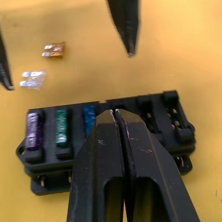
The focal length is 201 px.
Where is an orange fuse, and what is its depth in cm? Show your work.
Location: (54, 49)
Edge pixels: (44, 50), (64, 50)
Size in the image = 64 − 44 = 20 px
Physical size ≈ 1.8 cm
Distance from the camera = focal length × physical size ÷ size in the image = 201 × 1.8 ÷ 20 = 18.1 cm
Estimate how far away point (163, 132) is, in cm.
10.9
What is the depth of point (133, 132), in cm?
7.1
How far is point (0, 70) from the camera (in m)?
0.102
